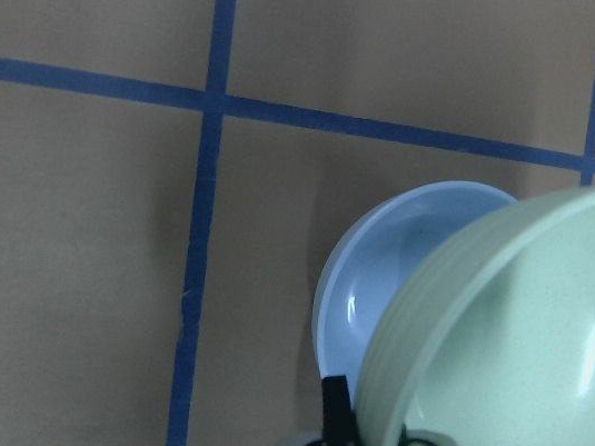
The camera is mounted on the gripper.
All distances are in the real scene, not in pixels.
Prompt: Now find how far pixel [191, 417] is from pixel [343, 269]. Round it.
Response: 11 centimeters

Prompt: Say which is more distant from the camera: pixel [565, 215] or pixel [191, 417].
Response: pixel [191, 417]

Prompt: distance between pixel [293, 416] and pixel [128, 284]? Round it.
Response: 11 centimeters

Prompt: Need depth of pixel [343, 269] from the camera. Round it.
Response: 27 centimeters

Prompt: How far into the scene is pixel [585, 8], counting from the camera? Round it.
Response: 32 centimeters

